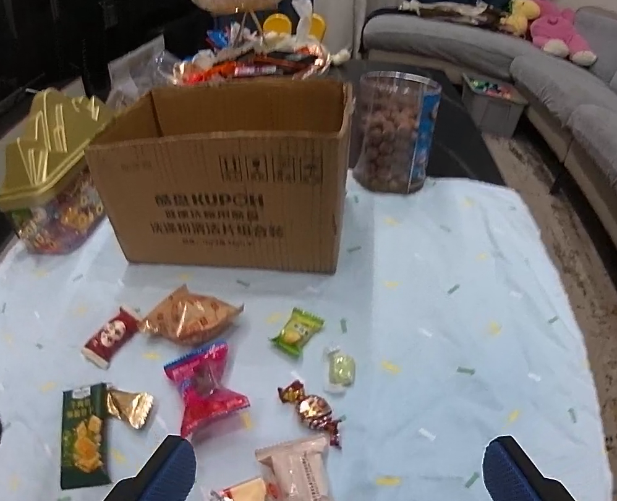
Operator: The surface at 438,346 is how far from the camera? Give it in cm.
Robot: About 30.4 centimetres from the camera.
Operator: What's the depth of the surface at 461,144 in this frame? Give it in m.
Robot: I'd say 0.610 metres.
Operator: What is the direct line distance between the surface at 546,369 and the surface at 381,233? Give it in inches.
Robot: ~8.8 inches
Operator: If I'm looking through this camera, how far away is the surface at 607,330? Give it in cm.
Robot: Close to 76.8 centimetres.
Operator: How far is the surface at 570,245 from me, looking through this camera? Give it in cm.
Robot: It's about 101.5 centimetres away.
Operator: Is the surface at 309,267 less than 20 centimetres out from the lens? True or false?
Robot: False.
